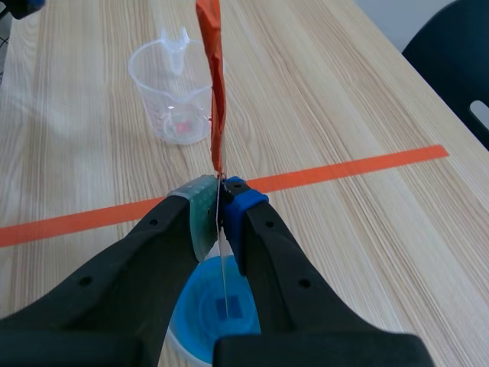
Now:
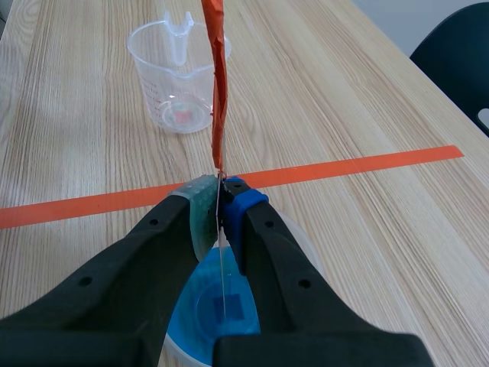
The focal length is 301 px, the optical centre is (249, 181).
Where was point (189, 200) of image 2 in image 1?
on the gripper
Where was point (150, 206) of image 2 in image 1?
hidden
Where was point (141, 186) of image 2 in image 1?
[147, 197]
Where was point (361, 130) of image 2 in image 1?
[351, 133]
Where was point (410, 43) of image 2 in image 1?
[407, 29]
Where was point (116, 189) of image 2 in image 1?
[125, 201]
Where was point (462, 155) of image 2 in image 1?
[447, 154]
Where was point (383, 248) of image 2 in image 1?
[367, 247]
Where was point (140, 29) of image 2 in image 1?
[139, 50]
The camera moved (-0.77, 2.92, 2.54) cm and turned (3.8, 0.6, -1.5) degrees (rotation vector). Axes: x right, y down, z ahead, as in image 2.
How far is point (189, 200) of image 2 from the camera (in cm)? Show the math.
In image 1: it moves with the camera, so can't triangulate
Depth by eye ≈ 10.1 cm
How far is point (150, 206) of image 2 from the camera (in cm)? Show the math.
In image 1: hidden, so can't triangulate
Depth by eye ≈ 26.8 cm
